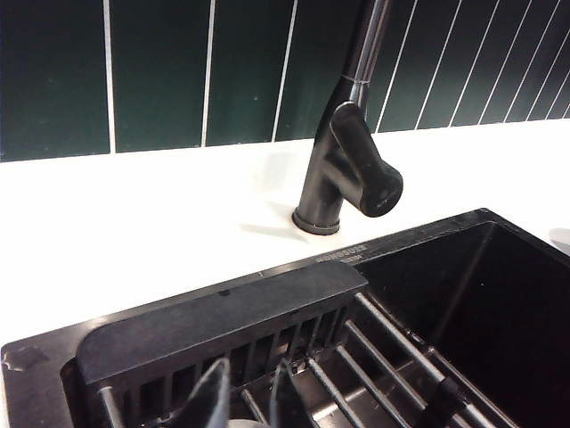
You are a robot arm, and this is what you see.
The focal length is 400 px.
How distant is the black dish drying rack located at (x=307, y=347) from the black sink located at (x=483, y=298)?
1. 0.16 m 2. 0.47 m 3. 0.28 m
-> 3
